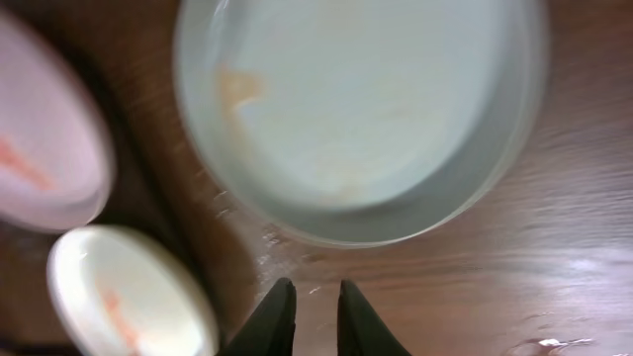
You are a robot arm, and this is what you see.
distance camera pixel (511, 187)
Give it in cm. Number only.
18.3
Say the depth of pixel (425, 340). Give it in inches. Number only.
9.6
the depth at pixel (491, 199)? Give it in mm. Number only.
189
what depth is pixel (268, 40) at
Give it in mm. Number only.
186
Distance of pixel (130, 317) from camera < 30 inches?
Yes.
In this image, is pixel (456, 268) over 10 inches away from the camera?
No.
